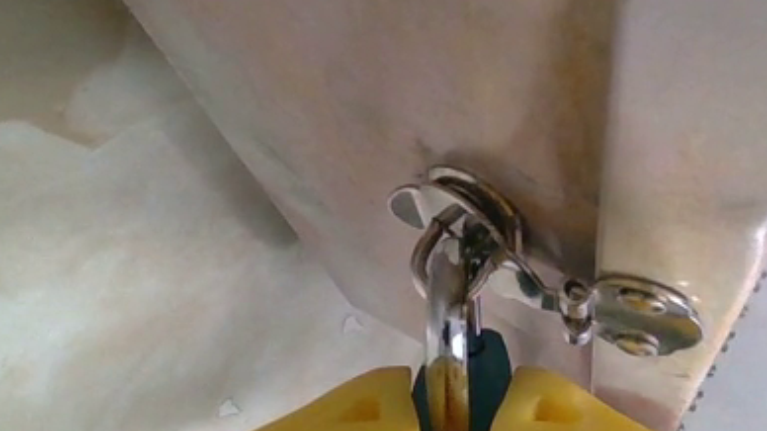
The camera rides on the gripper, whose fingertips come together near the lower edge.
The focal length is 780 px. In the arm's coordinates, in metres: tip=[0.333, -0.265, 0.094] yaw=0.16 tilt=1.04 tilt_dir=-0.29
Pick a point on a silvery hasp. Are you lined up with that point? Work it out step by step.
Silvery hasp: at (619, 313)
Going straight down, the gripper lands at: (44, 151)
Gap right in the picture: about 0.018 m
Gap up in the picture: about 0.010 m (measured parallel to the ground, though from here the point appears below the landing spot)
Picture right, in the arm's axes = (cos(yaw), sin(yaw)) = (cos(0.16), sin(0.16)) = (0.987, 0.159)
Picture up, in the arm's axes = (-sin(yaw), cos(yaw)) = (-0.159, 0.987)
Move = gap right * picture right + gap up * picture up = 0.018 * (0.987, 0.159) + 0.010 * (-0.159, 0.987) = (0.016, 0.013) m
Goal = tip + move = (0.333, -0.265) + (0.016, 0.013) = (0.349, -0.252) m
Length of the move = sqrt(0.016^2 + 0.013^2) = 0.021 m
Lined up (within 0.02 m)? 0.021 >= 0.02, so no
